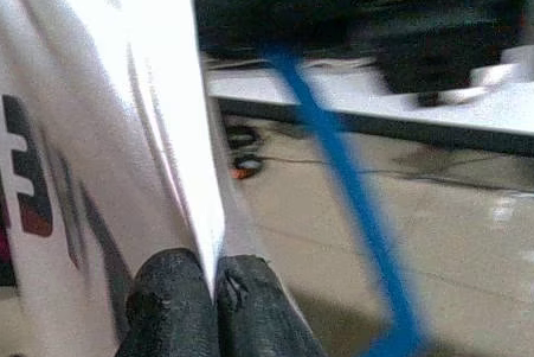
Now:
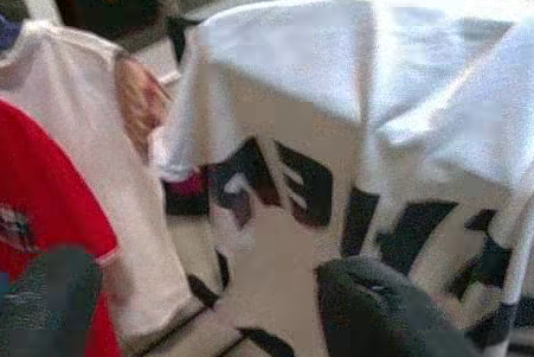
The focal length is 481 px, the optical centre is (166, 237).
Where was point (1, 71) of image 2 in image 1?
out of view
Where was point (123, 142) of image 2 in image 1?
out of view
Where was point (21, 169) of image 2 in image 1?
out of view
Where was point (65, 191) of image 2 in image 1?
out of view
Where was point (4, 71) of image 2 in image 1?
out of view
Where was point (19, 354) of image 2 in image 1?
on the gripper
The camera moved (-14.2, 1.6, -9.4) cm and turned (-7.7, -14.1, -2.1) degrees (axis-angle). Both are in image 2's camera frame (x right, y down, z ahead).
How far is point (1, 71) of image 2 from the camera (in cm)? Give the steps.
In image 1: out of view, so can't triangulate
Depth by eye ≈ 64.4 cm
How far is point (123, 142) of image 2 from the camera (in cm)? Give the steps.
In image 1: out of view, so can't triangulate
Depth by eye ≈ 70.7 cm
